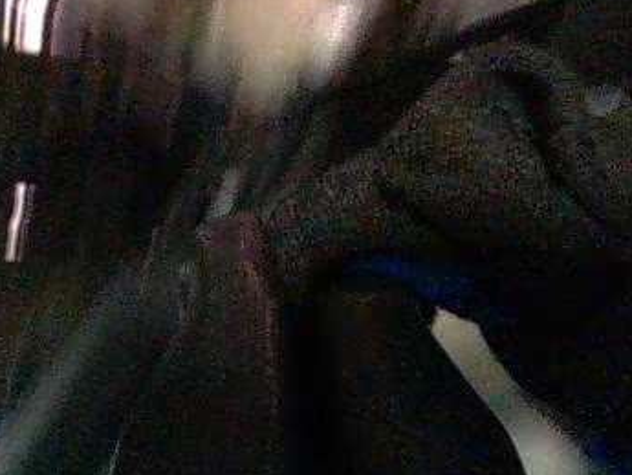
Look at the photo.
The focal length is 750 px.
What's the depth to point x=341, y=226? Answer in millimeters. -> around 83 mm
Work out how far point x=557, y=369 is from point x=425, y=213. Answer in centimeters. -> around 2.4 cm
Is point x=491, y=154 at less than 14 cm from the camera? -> yes
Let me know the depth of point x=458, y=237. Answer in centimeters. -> around 7.8 cm
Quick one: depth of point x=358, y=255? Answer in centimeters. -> around 8.2 cm
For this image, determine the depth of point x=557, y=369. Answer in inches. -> around 3.4 in
